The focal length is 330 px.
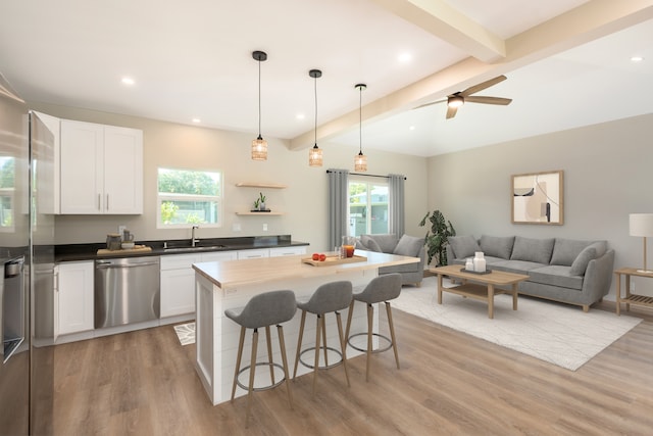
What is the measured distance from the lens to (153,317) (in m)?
4.07

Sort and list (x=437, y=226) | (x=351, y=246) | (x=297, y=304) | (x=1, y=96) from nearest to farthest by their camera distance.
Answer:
(x=1, y=96) → (x=297, y=304) → (x=351, y=246) → (x=437, y=226)

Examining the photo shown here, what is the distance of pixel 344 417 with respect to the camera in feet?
7.54

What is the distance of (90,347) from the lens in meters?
3.53

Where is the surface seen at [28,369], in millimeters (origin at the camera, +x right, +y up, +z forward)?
(-1369, -693, 1492)

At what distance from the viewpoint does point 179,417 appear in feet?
7.57

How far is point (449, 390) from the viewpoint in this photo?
2631 mm

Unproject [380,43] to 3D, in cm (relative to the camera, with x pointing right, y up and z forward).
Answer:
(45, 146, 272)

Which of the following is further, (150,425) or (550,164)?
(550,164)

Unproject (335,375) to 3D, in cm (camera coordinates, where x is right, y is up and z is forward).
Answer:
(8, -140, 289)

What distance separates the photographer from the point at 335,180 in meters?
6.27

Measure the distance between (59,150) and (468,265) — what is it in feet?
18.4

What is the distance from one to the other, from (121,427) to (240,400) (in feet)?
2.57

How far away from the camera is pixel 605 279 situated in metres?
4.79

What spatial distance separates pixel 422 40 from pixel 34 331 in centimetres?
318

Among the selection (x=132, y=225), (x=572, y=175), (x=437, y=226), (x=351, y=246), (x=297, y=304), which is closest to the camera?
(x=297, y=304)

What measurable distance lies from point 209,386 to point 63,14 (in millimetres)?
2927

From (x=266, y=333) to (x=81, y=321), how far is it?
2.61 metres

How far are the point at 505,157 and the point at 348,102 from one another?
4085 mm

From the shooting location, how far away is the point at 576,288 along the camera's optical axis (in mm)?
4594

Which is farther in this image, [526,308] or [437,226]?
[437,226]

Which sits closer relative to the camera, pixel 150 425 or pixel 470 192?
pixel 150 425

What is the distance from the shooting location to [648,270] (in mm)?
4590
